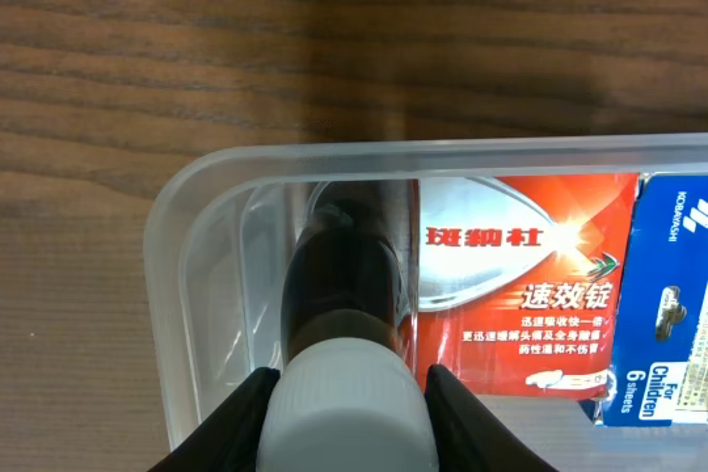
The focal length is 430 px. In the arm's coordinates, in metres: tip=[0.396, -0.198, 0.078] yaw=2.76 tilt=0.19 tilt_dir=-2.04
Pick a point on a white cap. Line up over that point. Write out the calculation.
White cap: pixel (348, 424)
Where the gripper would land: (335, 264)
Error right in the picture: about 0.002 m
Error up in the picture: about 0.011 m, ignoring height (the point only appears below the landing spot because of the viewpoint)
Picture right, in the arm's axes = (cos(yaw), sin(yaw)) = (cos(2.76), sin(2.76)) = (-0.928, 0.372)
Picture up, in the arm's axes = (-sin(yaw), cos(yaw)) = (-0.372, -0.928)
Move = error right * picture right + error up * picture up = 0.002 * (-0.928, 0.372) + 0.011 * (-0.372, -0.928) = (-0.006, -0.009) m
Goal = tip + move = (0.396, -0.198) + (-0.006, -0.009) = (0.390, -0.207) m
Distance to move = sqrt((-0.006)^2 + (-0.009)^2) = 0.011 m
Lined up already (within 0.02 m)? 0.011 < 0.02, so yes
